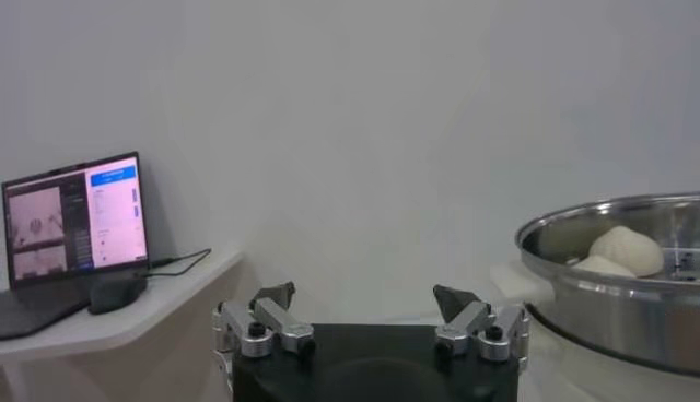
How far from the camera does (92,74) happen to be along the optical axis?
2.558ft

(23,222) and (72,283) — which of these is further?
(23,222)

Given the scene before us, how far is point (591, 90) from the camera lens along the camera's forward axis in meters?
0.624

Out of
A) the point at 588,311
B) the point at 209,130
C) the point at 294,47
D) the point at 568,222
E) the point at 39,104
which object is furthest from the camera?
the point at 39,104

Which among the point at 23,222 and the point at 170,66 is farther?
the point at 23,222

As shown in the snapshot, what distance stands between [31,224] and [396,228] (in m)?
0.821

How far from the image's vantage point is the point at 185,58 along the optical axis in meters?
0.740

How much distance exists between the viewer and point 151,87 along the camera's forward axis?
2.498ft

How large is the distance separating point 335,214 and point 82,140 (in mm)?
605

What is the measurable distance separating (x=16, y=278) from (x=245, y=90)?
2.236ft

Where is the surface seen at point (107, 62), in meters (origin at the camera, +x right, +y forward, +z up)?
(-0.527, 0.769, 0.301)

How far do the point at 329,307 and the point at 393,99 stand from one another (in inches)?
17.57

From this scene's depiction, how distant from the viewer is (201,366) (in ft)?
2.791

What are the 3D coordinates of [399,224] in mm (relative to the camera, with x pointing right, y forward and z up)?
(96, 718, -44)

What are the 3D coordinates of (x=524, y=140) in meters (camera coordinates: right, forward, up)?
(0.316, 0.655, 0.114)

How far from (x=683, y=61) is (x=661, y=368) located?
0.570 meters

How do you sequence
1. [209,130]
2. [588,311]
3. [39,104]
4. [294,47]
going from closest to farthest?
[588,311]
[294,47]
[209,130]
[39,104]

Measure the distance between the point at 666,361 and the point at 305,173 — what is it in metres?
0.598

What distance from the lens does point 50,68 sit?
793 millimetres

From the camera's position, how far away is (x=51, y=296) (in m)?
0.654

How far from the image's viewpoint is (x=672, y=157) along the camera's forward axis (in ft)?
2.001

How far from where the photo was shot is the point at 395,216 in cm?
71.7
